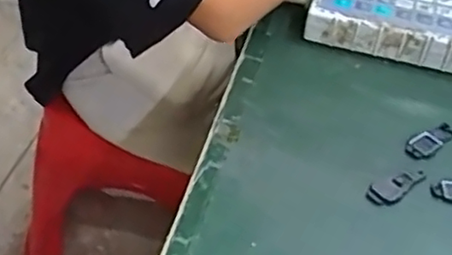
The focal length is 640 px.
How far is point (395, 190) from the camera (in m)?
0.38
